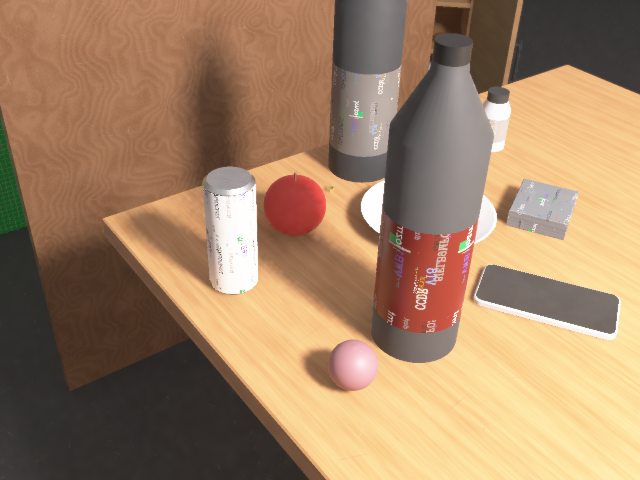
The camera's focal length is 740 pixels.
Input: If you measured straight from point x=584, y=329 to the can at x=231, y=229 with a ruler, what would you get? In mm, please. A rough figure will do. Use a full sentence.
Output: The 3D distance between point x=584, y=329 and the can at x=231, y=229 comes to 377 mm.
Input: What's the camera's distance to the bottle at x=431, y=208? In mm, please. A rough figure will do. Use a full sentence.
Output: From where the picture was taken, the bottle at x=431, y=208 is about 624 mm away.
Input: camera to the phone at x=548, y=301 distance pls
In mm, please. A rough figure will do. Use a full sentence.
Output: The phone at x=548, y=301 is at a depth of 799 mm.
